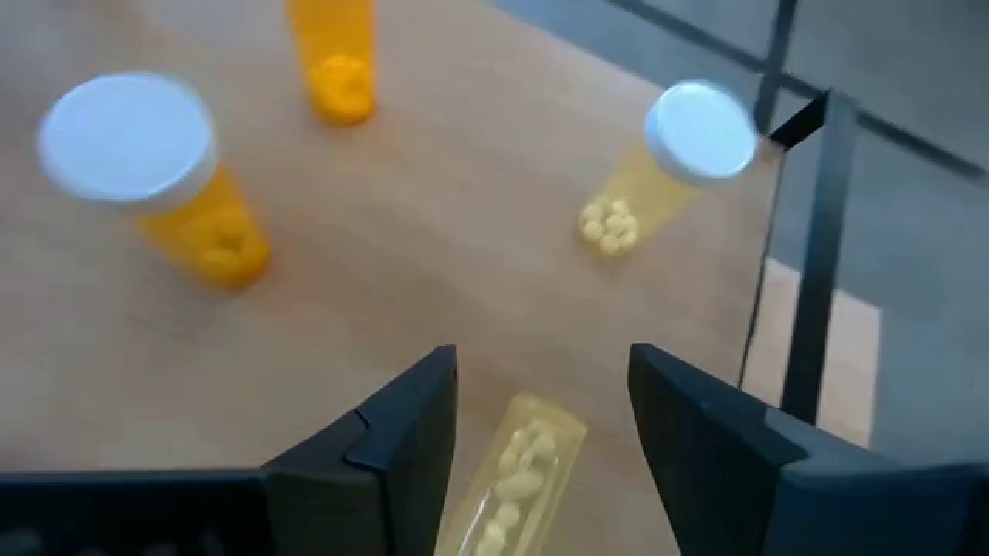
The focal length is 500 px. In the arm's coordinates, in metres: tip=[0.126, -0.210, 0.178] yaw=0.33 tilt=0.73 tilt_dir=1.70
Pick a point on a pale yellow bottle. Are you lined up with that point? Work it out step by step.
Pale yellow bottle: at (518, 471)
Going straight down, the gripper lands at: (511, 390)
Gap right in the picture ≈ 0.003 m
Gap up in the picture ≈ -0.023 m
Picture right, in the arm's axes = (cos(yaw), sin(yaw)) = (cos(0.33), sin(0.33)) = (0.946, 0.324)
Picture up, in the arm's axes = (-sin(yaw), cos(yaw)) = (-0.324, 0.946)
Move = gap right × picture right + gap up × picture up = 0.003 × (0.946, 0.324) + (-0.023) × (-0.324, 0.946) = (0.010, -0.021) m
Target = tip + move = (0.126, -0.210) + (0.010, -0.021) = (0.136, -0.231) m
Distance to move = √(0.010² + (-0.021)²) = 0.023 m
Lined up (within 0.02 m)? 0.023 ≥ 0.02, so no
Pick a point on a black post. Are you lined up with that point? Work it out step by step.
Black post: at (819, 263)
Going straight down, the gripper lands at: (511, 390)
Gap right in the picture ≈ 0.089 m
Gap up in the picture ≈ 0.036 m
Picture right, in the arm's axes = (cos(yaw), sin(yaw)) = (cos(0.33), sin(0.33)) = (0.946, 0.324)
Picture up, in the arm's axes = (-sin(yaw), cos(yaw)) = (-0.324, 0.946)
Move = gap right × picture right + gap up × picture up = 0.089 × (0.946, 0.324) + 0.036 × (-0.324, 0.946) = (0.073, 0.063) m
Target = tip + move = (0.126, -0.210) + (0.073, 0.063) = (0.199, -0.147) m
Distance to move = √(0.073² + 0.063²) = 0.096 m
Lined up (within 0.02 m)? 0.096 ≥ 0.02, so no
